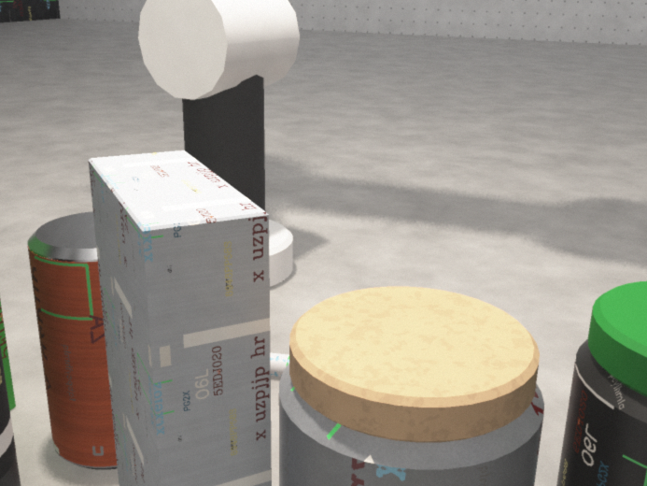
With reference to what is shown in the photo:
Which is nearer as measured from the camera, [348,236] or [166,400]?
[166,400]

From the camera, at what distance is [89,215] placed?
38.5cm

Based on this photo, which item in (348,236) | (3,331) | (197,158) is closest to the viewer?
(3,331)

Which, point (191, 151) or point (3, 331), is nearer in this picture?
point (3, 331)

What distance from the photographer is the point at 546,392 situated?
0.457m

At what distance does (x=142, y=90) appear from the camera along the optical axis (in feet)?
5.222

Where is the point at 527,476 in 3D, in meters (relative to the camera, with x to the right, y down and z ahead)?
(0.064, 0.073, 0.227)

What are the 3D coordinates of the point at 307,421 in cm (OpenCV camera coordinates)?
(-0.5, 5.4, 22.3)

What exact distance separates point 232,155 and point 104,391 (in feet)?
0.828

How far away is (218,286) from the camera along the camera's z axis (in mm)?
216

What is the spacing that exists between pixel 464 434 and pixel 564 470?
0.187 ft

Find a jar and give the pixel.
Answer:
(409, 408)

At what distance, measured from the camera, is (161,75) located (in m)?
0.549

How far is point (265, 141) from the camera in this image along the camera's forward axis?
1.128 meters

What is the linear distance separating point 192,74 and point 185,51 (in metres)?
0.017

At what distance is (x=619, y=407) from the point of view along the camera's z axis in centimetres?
21.0

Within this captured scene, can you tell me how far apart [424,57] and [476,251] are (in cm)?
179.7

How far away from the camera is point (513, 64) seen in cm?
223.9
